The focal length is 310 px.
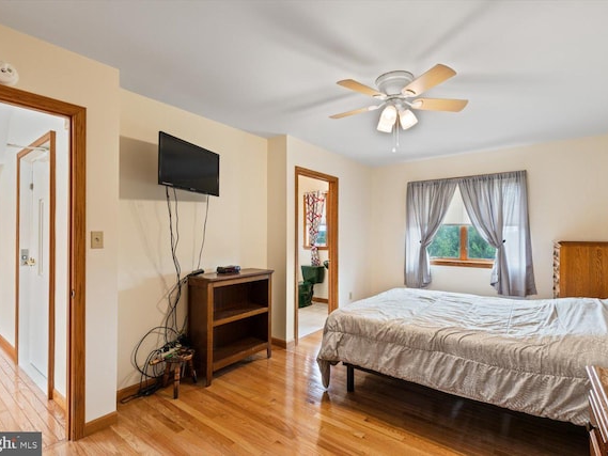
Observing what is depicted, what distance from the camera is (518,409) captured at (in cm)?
178

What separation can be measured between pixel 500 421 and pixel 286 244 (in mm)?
2434

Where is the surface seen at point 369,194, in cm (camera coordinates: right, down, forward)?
(111, -56, 525)

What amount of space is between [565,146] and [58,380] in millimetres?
5613

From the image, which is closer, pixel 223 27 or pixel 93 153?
pixel 223 27

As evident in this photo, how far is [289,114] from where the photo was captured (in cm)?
300

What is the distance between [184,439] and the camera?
6.54 feet

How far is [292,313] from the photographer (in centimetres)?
372

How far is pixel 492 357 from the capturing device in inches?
75.0

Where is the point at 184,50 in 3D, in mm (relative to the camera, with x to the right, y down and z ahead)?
(-750, -1116, 1979)

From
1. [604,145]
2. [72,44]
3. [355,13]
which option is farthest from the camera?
[604,145]

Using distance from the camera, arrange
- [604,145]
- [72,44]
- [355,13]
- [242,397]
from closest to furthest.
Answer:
[355,13] < [72,44] < [242,397] < [604,145]

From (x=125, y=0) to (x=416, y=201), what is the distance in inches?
165

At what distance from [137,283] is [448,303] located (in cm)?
279

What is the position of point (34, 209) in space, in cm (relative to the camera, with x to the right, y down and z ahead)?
(-243, -16, 287)

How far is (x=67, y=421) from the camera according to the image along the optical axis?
79.0 inches

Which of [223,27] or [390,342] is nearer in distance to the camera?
[223,27]

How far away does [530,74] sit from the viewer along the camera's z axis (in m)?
2.19

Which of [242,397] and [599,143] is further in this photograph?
[599,143]

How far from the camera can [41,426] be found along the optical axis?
6.93 feet

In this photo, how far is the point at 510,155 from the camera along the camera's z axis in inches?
160

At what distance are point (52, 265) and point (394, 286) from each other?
4308 mm

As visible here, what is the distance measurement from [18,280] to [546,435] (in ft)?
15.0
